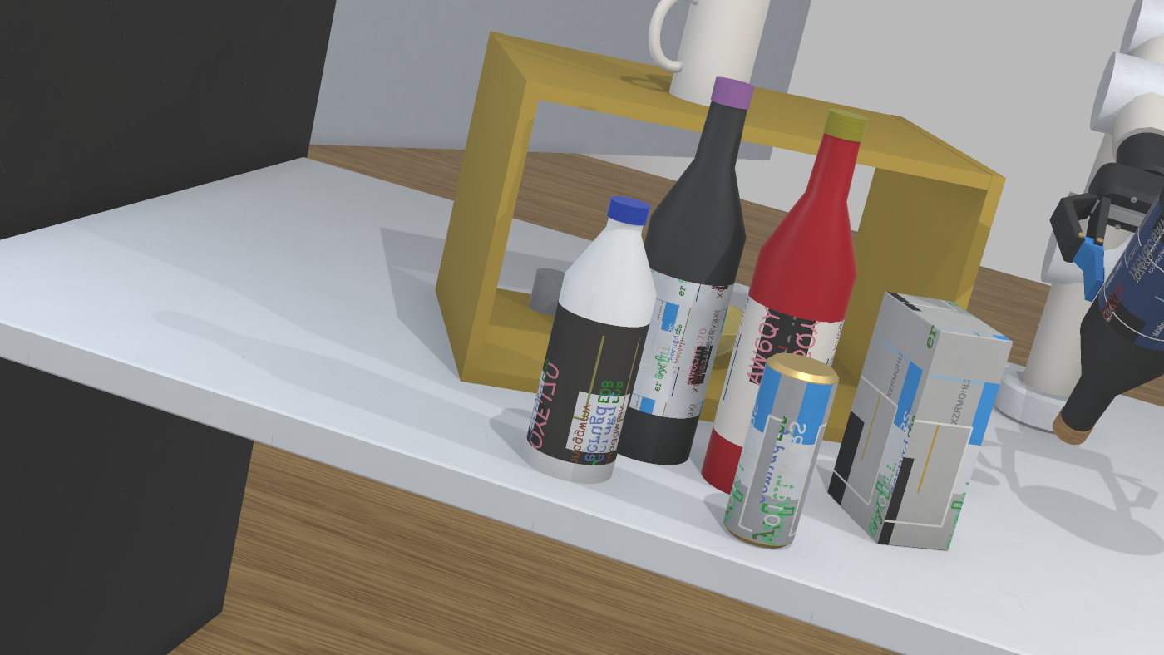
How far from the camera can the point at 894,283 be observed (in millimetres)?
1639

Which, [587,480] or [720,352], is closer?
[587,480]

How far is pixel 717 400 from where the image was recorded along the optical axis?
152.2 cm

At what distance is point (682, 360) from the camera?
134.3 cm

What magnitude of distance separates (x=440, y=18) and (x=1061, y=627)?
444.8 cm

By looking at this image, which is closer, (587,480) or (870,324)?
(587,480)

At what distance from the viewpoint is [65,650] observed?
1.897 meters

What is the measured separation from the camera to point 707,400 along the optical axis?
151.5cm

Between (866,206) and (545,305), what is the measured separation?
345 mm

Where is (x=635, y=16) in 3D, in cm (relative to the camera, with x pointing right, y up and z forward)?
(18.8, 109.1, 608.9)

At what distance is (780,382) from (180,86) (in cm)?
83.2

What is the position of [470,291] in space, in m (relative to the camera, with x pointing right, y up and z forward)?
(-0.095, 0.031, 1.484)

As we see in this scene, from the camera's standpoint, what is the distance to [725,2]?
1457 mm

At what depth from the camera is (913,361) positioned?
50.94 inches

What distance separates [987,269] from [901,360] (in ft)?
15.192

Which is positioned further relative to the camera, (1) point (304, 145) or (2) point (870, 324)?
(1) point (304, 145)

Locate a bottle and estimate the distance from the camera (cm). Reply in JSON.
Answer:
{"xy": [792, 292], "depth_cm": 129.2}

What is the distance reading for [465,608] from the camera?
249.1 cm
